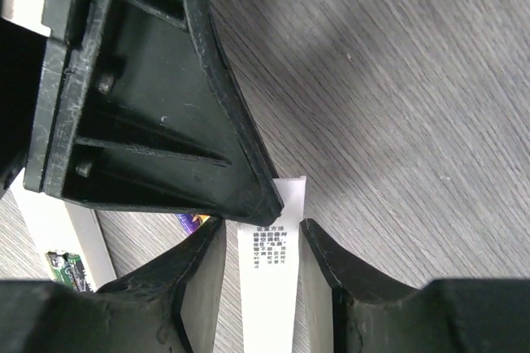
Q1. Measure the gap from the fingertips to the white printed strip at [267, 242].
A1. 1.1 centimeters

